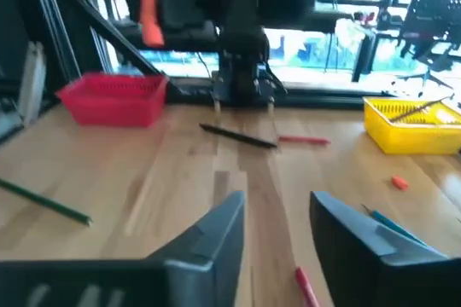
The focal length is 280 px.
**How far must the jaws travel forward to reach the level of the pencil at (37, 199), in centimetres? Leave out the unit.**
17.7

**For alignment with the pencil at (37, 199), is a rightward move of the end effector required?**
nope

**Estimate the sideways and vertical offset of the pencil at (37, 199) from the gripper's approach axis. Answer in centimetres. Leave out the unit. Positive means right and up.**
(-25.7, -10.2)

